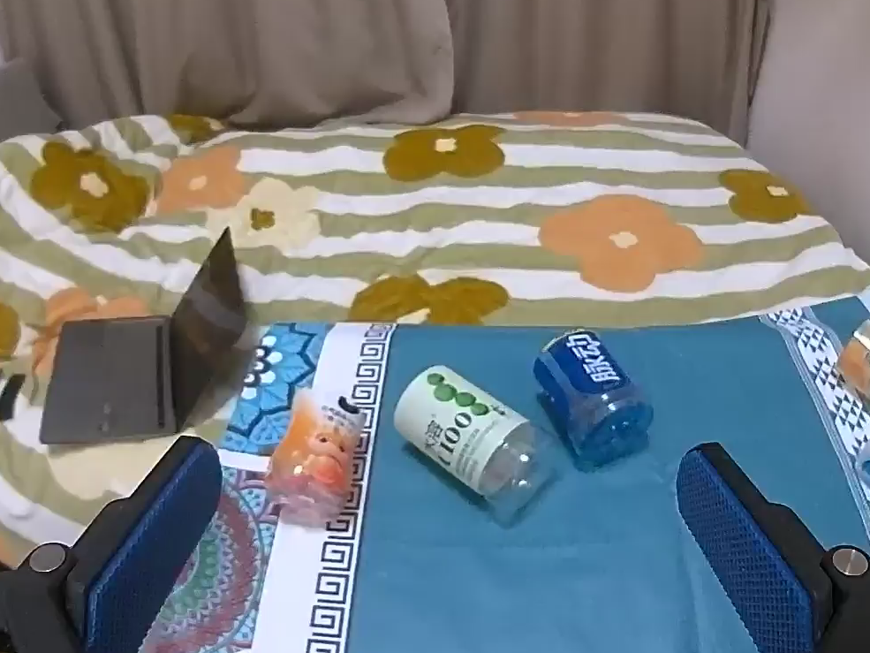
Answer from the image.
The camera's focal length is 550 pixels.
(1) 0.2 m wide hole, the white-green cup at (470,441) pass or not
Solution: yep
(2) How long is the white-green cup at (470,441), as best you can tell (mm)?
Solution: Best guess, 122 mm.
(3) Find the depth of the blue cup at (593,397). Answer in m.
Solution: I'd estimate 0.37 m.
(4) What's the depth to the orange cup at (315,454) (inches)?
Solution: That's 14 in.
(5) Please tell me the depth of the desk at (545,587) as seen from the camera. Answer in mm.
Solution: I'd say 321 mm.
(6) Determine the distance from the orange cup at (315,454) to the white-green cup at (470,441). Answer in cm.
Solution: Close to 10 cm.
